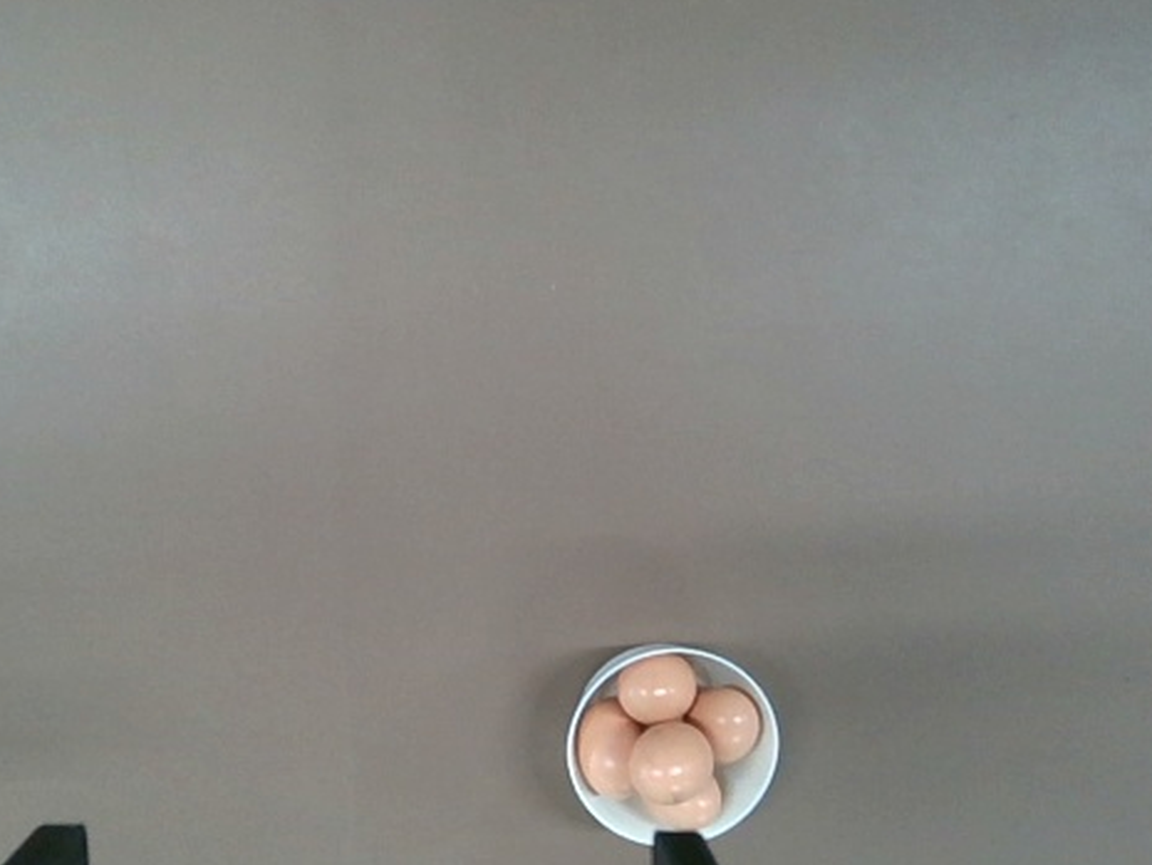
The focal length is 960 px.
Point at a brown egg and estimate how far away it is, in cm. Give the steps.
Position in the image: (670, 764)
Edges: (630, 763), (712, 763)
Span in the image = 712 - 630 = 82 px
Physical span ≈ 4.3 cm
Distance = focal length × physical span / span in the image = 960 × 4.3 / 82 = 50.3 cm
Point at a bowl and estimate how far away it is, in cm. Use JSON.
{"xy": [746, 777], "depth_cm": 54.1}
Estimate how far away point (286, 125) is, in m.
0.530
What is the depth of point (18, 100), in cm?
53.0
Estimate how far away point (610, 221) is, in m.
0.534
